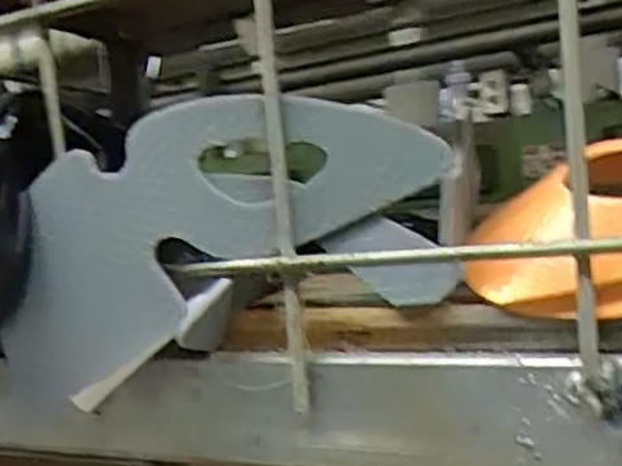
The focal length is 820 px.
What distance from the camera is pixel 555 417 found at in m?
0.163

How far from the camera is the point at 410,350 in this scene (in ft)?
0.594

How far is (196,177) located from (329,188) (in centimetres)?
3.2

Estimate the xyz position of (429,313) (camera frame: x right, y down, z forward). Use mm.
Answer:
(26, 18, 179)

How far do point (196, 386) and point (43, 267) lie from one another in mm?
48

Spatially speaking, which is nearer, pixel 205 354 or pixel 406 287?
pixel 406 287

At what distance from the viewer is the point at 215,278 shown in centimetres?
19.8

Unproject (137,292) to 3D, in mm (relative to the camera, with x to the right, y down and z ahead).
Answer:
(-42, 15, 200)

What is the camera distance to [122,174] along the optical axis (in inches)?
7.89

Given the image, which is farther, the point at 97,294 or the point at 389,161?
the point at 97,294

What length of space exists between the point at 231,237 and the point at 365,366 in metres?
0.043

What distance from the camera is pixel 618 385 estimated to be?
6.07 inches

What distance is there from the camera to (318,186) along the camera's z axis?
18.8 cm

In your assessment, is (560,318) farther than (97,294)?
No

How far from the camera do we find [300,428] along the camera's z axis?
193mm

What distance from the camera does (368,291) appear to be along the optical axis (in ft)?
0.600

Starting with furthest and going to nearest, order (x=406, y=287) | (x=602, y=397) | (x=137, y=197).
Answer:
(x=137, y=197) > (x=406, y=287) > (x=602, y=397)

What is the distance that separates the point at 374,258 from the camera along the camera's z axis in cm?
17.5

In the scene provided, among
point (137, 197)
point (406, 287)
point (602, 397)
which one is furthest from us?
point (137, 197)

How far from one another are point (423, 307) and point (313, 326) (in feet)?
0.096

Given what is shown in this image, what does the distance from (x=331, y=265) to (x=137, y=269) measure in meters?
0.049

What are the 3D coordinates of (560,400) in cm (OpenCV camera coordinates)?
(5.1, 3.4, 16.1)
